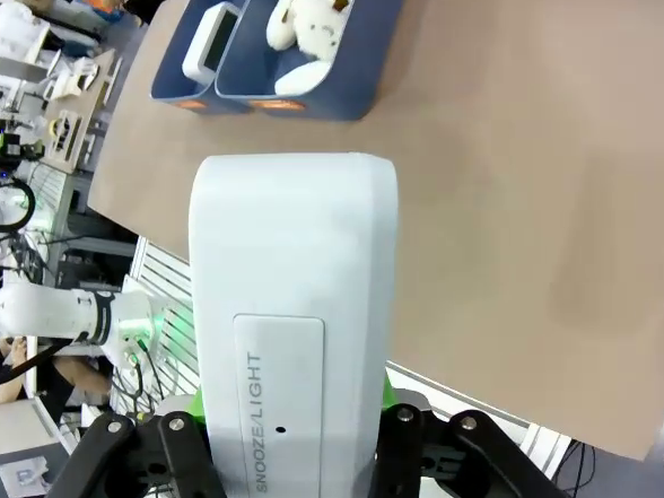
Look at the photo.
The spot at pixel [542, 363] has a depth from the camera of 32.4 cm.
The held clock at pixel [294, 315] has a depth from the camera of 8.7 cm.
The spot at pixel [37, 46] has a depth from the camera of 291.6 cm.
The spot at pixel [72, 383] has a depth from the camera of 188.2 cm.
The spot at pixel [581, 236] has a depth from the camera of 32.0 cm.
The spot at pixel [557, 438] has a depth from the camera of 41.5 cm.
